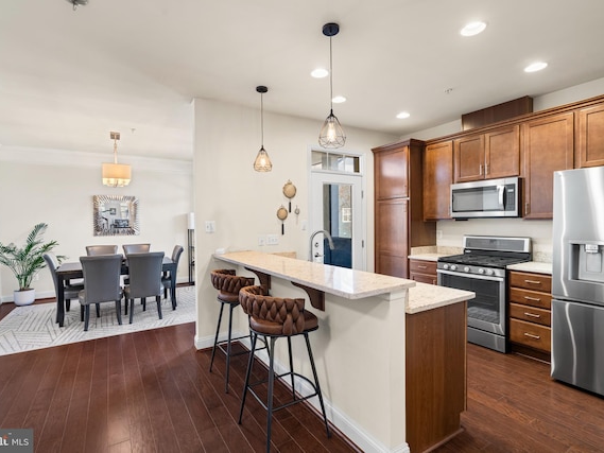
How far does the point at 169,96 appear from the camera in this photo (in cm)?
328

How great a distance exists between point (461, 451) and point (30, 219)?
6.89 meters

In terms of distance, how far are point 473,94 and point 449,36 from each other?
133 cm

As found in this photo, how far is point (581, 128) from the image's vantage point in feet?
9.50

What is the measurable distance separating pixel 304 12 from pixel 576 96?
2936mm

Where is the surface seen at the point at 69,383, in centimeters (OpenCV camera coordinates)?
(-195, 132, 268)

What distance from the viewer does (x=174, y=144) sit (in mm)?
5400

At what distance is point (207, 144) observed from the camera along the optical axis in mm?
3421

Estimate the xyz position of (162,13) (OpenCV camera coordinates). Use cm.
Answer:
(-86, -132, 199)

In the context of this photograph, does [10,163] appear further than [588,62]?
Yes

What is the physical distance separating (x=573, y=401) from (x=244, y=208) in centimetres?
329

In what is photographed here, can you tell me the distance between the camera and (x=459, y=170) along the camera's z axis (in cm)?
391

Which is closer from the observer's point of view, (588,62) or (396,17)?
(396,17)

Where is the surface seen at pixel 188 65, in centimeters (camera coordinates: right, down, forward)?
(-94, -134, 265)

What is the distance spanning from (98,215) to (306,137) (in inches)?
178

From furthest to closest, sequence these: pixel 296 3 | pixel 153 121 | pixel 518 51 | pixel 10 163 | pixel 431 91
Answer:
1. pixel 10 163
2. pixel 153 121
3. pixel 431 91
4. pixel 518 51
5. pixel 296 3

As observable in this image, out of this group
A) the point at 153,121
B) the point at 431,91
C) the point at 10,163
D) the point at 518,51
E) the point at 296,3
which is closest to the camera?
the point at 296,3

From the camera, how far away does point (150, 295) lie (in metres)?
4.43

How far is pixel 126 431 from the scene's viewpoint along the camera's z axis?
6.74ft

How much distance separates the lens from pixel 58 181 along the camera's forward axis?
5751 millimetres

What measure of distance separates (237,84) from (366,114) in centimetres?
167

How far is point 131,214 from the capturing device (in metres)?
6.37

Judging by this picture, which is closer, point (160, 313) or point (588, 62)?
point (588, 62)
